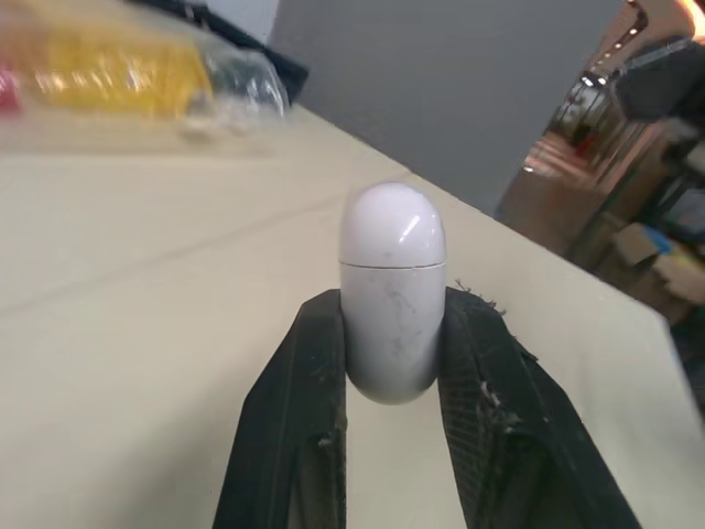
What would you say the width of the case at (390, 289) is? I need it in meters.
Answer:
0.019 m
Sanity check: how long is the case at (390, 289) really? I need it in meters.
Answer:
0.041 m
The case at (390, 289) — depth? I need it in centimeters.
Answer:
7.5 cm
